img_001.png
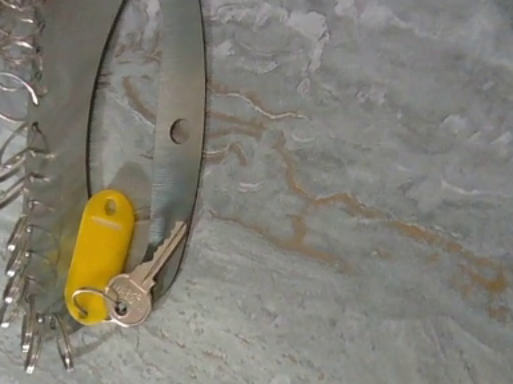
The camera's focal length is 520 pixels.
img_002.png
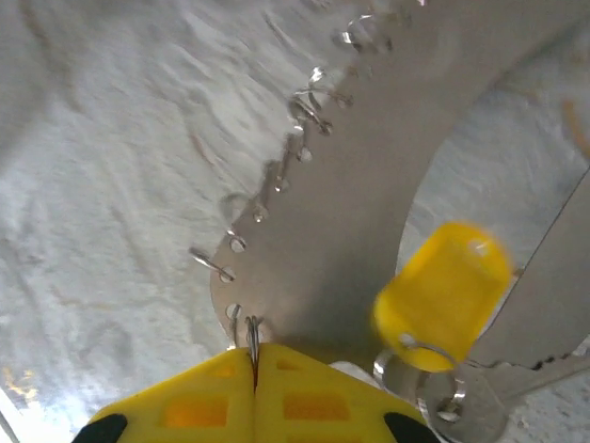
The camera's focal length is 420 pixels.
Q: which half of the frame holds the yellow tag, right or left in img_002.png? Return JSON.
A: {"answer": "right"}
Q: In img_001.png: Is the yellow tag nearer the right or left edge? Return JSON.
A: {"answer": "left"}
